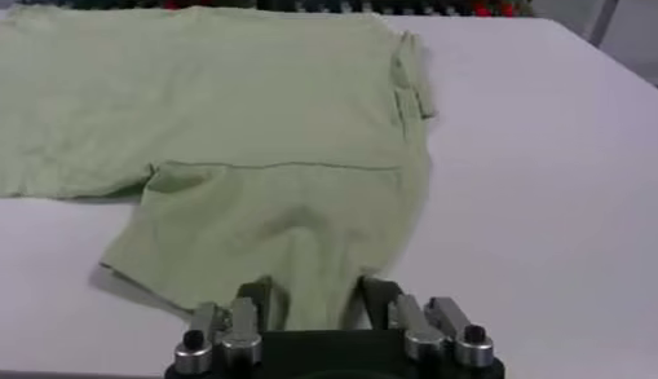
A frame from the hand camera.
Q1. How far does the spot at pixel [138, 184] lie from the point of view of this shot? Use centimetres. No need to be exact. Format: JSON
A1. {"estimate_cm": 34}

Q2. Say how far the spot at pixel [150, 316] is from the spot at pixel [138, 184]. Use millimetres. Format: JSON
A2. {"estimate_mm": 128}

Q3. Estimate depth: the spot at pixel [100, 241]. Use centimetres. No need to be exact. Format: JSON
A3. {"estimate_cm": 29}

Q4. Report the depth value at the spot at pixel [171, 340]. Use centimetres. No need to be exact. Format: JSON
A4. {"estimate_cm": 24}

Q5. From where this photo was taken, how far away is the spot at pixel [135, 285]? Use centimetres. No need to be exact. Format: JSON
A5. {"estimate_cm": 27}

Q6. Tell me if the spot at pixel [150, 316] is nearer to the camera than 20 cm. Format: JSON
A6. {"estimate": false}

